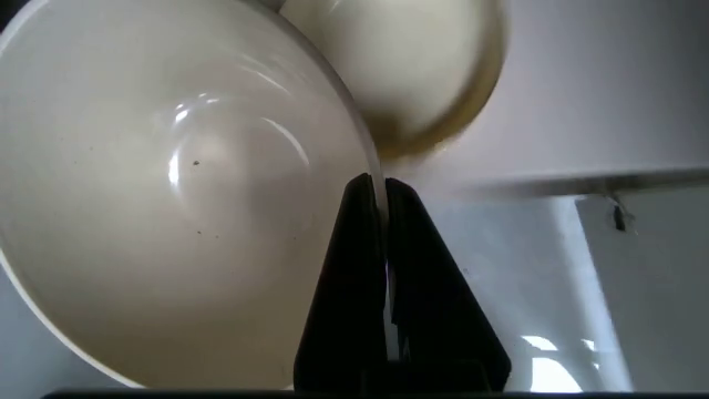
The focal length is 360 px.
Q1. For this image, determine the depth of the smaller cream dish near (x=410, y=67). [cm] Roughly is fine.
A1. Estimated at 24 cm.

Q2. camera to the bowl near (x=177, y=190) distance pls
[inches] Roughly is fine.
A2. It's 7 in away.

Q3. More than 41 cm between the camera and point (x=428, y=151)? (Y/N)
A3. N.

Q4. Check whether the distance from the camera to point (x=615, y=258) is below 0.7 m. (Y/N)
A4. Y.

